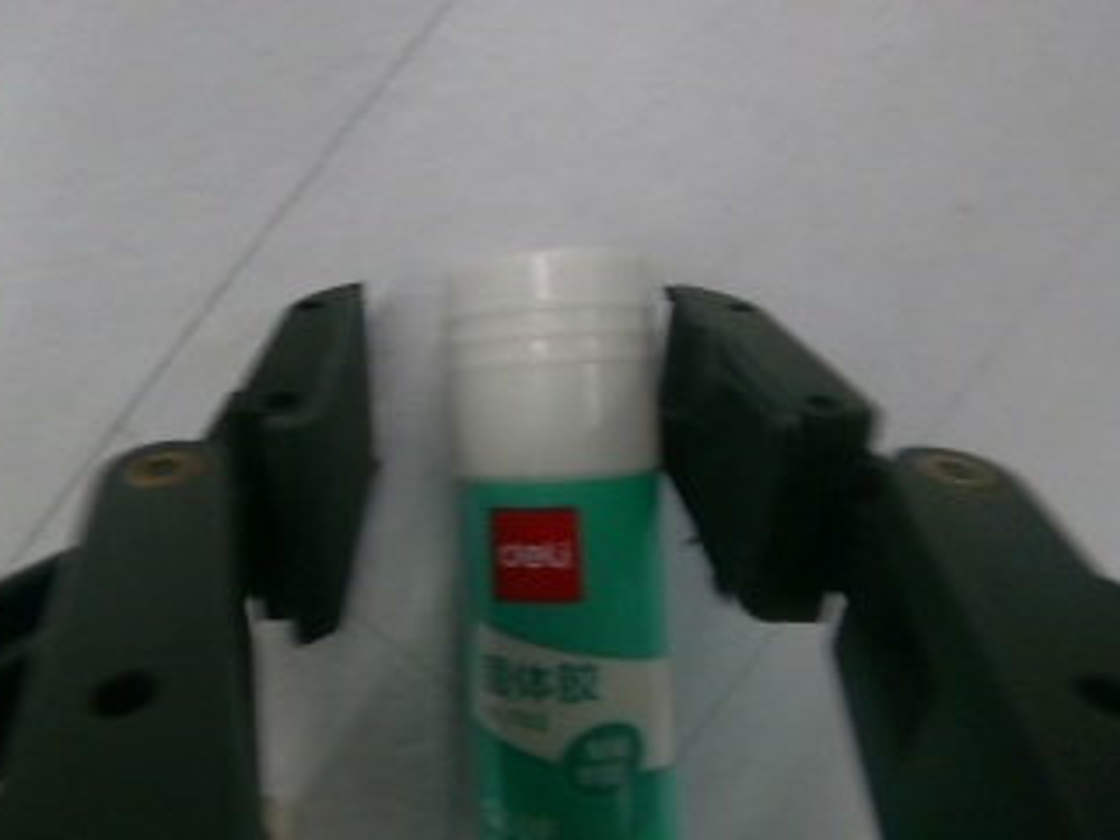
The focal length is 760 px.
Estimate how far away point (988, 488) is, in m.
0.07
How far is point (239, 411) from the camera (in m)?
0.07
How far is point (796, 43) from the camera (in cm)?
10.9
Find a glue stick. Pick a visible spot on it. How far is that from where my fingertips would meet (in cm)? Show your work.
Where the fingertips would meet: at (499, 387), depth ~ 10.8 cm
Glue stick: at (565, 579), depth ~ 8.4 cm
Ahead = object depth - fingertip depth = 8.4 - 10.8 = -2.4 cm
Right of the fingertips ~ 0.6 cm
Down from the fingertips ~ 2.2 cm
Total distance = sqrt(ahead**2 + right**2 + down**2) = sqrt((-2.4)**2 + 0.6**2 + 2.2**2) = 3.3 cm
